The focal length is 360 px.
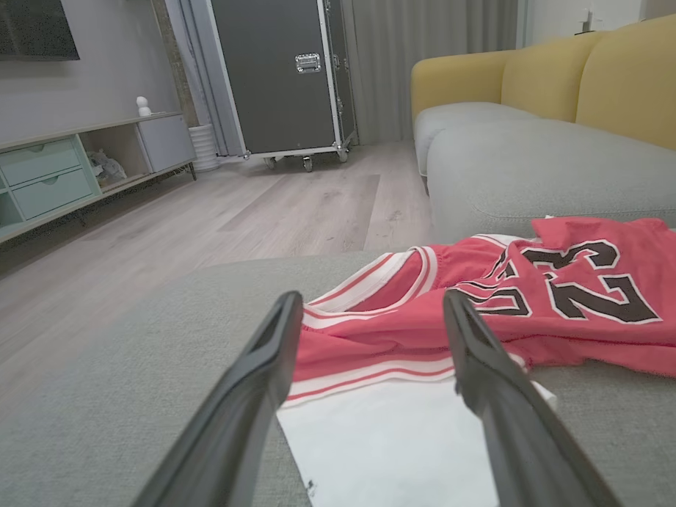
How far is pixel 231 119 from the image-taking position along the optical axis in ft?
11.590

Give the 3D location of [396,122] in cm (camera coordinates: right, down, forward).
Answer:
(56.3, -124.1, 344.6)

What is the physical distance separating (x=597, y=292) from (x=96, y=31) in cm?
318.7

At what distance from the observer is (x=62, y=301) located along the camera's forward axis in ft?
4.139

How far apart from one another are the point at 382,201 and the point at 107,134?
1786mm

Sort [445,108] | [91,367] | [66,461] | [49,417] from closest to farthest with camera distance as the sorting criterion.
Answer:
1. [66,461]
2. [49,417]
3. [91,367]
4. [445,108]

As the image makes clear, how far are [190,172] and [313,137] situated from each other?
1019 mm

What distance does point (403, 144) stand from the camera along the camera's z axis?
10.737 feet

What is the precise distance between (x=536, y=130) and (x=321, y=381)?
1.188m

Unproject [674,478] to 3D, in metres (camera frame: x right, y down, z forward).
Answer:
(0.156, 0.104, 0.141)

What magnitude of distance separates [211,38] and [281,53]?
134.8 centimetres

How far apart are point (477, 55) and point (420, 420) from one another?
2.838 metres

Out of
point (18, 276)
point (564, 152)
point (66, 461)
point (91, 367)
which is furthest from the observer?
point (18, 276)

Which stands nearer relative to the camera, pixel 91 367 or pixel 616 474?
pixel 616 474

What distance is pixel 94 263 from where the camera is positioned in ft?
5.044

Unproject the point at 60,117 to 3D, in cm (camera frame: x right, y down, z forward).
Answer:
(-158.7, -77.8, 218.5)

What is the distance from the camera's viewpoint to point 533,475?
0.058 meters

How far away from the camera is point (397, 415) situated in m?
0.197

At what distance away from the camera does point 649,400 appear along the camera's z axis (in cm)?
17.6

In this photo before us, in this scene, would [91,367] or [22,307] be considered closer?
[91,367]

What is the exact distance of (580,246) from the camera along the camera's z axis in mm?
281

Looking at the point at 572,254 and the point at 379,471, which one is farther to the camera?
the point at 572,254

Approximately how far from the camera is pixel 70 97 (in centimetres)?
225.7
